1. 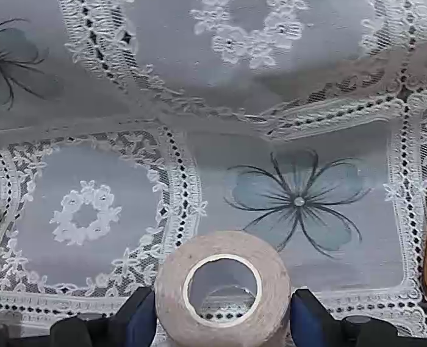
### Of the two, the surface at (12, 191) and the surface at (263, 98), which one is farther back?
surface at (12, 191)

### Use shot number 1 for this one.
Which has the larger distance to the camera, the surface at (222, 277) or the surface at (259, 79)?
surface at (259, 79)

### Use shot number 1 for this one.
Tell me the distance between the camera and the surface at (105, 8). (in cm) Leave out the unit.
17.0

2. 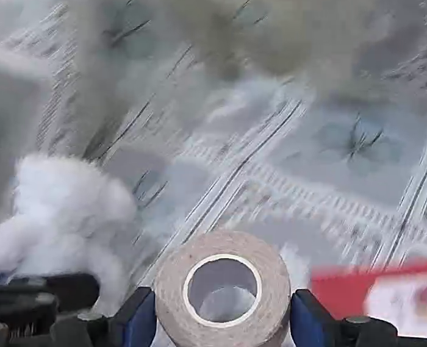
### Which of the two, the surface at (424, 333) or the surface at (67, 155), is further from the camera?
surface at (67, 155)

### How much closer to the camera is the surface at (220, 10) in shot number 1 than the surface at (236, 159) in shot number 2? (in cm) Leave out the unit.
19.3

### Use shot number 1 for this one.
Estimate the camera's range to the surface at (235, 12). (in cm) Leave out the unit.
17.1

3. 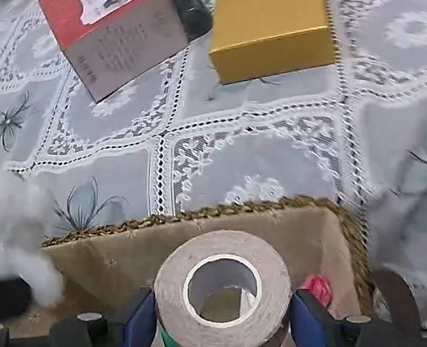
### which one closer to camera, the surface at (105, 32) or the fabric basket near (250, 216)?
fabric basket near (250, 216)

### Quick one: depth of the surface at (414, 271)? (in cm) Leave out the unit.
24.5

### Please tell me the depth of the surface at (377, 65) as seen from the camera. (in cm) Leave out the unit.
28.5

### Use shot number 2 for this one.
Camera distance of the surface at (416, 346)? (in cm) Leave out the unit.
9.1

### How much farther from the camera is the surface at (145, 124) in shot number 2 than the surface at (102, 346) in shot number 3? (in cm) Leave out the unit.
29.4

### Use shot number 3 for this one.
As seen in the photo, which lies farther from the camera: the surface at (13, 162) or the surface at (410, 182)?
surface at (13, 162)

